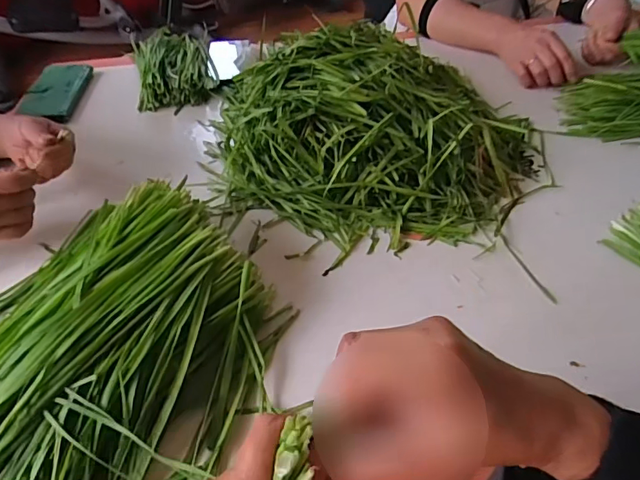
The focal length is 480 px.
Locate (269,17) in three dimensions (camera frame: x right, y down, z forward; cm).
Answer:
(-28.4, -124.8, 269.9)

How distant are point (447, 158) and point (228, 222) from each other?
0.908 feet

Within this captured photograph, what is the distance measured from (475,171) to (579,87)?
0.976 feet

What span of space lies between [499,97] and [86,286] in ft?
2.220

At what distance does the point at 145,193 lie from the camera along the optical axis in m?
0.486

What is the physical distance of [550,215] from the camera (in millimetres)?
572

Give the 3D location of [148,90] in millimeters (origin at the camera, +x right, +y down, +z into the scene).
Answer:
(-271, -235, 757)

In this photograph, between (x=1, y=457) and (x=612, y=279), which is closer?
(x=1, y=457)

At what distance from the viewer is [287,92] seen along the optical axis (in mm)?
592

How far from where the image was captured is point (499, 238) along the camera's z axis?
1.796ft

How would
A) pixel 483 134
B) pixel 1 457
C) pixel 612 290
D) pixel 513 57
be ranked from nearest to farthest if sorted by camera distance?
pixel 1 457 < pixel 612 290 < pixel 483 134 < pixel 513 57

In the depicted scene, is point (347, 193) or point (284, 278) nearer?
point (284, 278)

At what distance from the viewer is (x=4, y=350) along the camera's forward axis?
41.3 centimetres

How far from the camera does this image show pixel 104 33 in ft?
7.842

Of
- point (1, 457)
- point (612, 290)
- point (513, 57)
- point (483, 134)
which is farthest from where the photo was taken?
point (513, 57)

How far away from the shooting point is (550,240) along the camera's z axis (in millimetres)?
546

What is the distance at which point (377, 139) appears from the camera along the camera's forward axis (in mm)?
571

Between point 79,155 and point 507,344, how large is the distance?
0.613 metres

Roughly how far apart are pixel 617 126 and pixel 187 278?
611 mm

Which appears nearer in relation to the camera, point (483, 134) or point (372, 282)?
point (372, 282)

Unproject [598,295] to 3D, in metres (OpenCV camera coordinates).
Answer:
(0.292, 0.058, 0.504)

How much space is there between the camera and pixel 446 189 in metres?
0.575

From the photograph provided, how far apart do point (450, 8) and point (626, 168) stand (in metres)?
0.433
